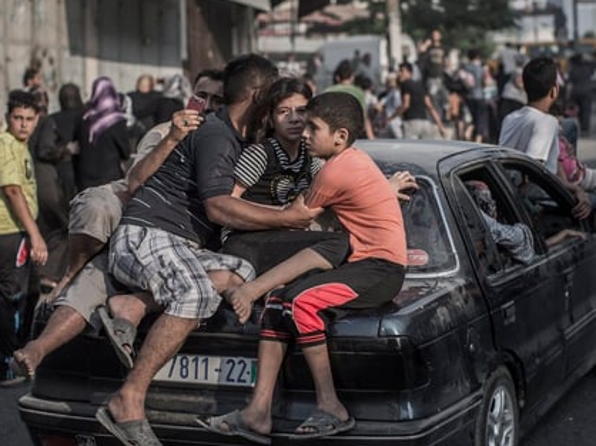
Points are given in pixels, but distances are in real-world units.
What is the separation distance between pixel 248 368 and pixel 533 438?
2.11 m

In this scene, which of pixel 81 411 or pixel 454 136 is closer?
pixel 81 411

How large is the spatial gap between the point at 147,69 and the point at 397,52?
11286mm

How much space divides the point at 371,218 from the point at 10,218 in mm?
3839

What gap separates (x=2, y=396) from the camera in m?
7.60

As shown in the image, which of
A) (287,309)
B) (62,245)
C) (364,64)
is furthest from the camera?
(364,64)

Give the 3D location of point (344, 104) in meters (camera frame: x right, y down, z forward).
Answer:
(0.18, -0.47, 4.84)

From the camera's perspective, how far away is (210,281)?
480 centimetres

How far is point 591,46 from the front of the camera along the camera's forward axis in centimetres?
5564

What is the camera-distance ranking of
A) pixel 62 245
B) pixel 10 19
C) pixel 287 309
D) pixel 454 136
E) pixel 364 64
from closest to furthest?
pixel 287 309 < pixel 62 245 < pixel 10 19 < pixel 454 136 < pixel 364 64

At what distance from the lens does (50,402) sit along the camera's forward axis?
5.01 m

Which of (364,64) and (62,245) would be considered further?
(364,64)

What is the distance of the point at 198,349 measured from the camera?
478 cm

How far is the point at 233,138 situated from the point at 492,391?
1506 mm

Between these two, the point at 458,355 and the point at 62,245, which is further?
the point at 62,245

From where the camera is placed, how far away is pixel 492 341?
516 cm

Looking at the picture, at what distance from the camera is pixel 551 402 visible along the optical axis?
6058 millimetres

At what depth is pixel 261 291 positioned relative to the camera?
4.75 metres

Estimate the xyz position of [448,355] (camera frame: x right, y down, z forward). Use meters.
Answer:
(0.58, 0.52, 4.72)

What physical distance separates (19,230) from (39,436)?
3.18 m

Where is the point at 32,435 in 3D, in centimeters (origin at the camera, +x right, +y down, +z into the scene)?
(-113, 90, 510)

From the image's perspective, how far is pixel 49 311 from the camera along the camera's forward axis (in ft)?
16.8

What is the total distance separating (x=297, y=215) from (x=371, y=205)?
0.31 metres
